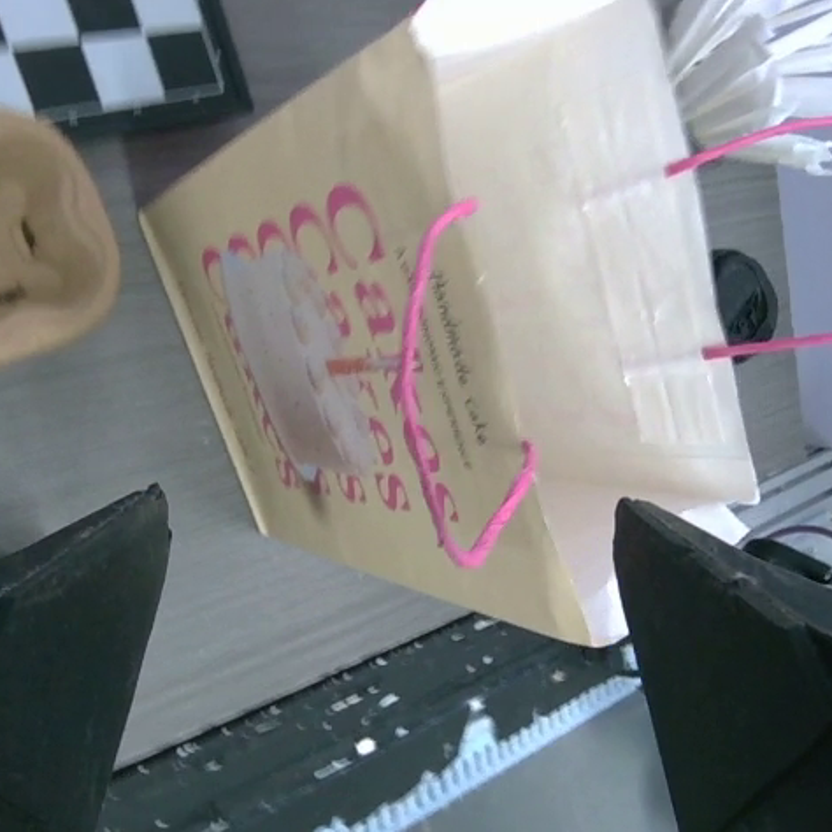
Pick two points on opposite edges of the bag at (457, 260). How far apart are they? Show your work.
Real size ≈ 20.7 cm
Edges: (373, 43), (607, 642)
Size in pixels = √((607 - 373)² + (642 - 43)²) = 643 px
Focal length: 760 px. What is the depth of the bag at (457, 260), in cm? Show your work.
Depth = focal length × real size / size in pixels = 760 × 20.7 / 643 = 24.5 cm
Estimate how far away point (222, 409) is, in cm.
46.0
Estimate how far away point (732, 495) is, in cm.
31.6
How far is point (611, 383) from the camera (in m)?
0.34
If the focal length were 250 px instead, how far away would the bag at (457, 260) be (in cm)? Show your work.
Depth = focal length × real size / size in pixels = 250 × 20.7 / 643 = 8.0 cm
